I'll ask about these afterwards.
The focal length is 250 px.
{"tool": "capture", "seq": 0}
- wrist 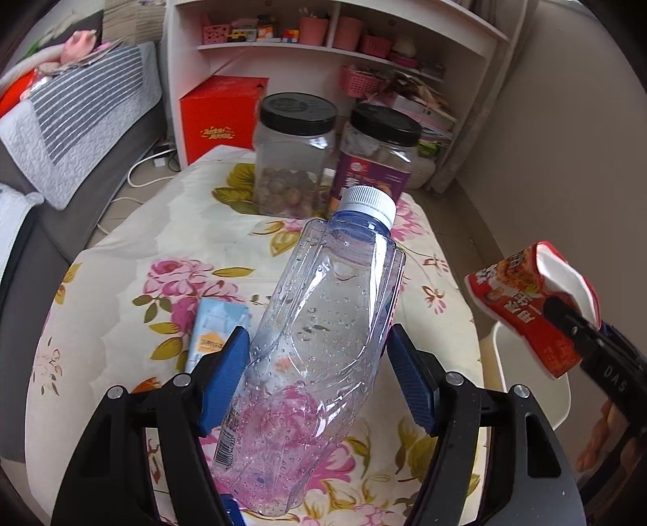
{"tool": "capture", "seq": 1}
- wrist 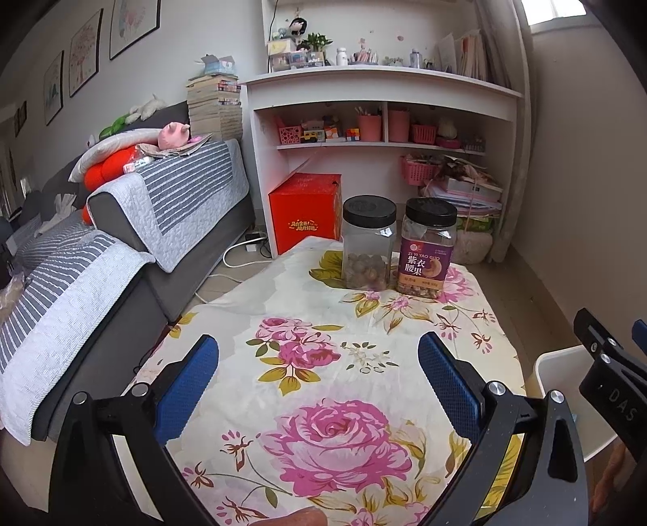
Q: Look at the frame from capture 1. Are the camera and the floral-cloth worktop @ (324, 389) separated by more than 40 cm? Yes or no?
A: No.
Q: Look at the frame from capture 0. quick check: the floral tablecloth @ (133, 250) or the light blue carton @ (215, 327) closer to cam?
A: light blue carton
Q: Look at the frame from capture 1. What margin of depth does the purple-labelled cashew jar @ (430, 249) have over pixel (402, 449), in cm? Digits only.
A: 16.2
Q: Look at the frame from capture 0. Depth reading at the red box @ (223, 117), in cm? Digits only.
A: 66.9
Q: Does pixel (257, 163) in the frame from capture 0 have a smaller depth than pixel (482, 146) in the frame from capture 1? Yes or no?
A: Yes.
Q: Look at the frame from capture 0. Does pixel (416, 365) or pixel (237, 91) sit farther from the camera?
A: pixel (237, 91)
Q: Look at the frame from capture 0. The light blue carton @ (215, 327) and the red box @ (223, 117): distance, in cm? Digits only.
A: 74.2
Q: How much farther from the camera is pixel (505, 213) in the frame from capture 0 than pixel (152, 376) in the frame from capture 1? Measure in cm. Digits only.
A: 34.6
